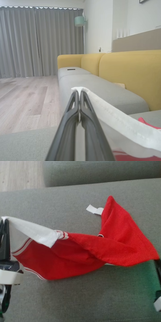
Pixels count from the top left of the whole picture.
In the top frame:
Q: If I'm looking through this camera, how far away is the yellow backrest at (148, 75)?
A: 80.1cm
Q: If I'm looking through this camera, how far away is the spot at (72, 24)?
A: 361.4cm
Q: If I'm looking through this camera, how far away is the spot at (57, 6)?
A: 340.8cm
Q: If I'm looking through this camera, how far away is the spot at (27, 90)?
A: 211.0cm
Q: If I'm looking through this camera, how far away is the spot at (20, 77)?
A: 357.9cm
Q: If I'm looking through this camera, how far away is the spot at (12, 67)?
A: 347.5cm
